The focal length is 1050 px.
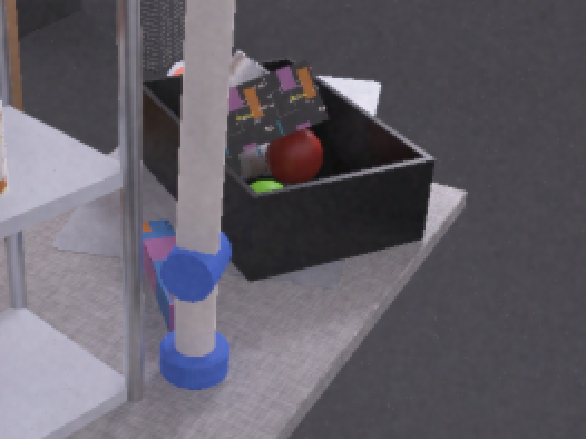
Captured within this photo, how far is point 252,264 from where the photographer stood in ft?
4.213

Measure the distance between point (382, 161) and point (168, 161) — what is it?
0.970 ft

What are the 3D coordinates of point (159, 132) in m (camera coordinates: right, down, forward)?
(-0.189, -0.123, 1.467)

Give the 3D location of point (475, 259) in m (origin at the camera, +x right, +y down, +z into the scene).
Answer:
(0.488, 0.107, 2.885)

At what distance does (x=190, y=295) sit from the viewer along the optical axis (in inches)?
41.55

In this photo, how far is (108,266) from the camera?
1.309 metres

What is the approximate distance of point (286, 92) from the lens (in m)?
1.415

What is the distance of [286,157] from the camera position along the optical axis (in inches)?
56.67

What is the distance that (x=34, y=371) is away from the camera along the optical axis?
1094mm

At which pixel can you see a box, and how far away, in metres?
(272,108), 1.407 metres

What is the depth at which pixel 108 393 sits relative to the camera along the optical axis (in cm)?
107.3

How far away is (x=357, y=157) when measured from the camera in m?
1.501
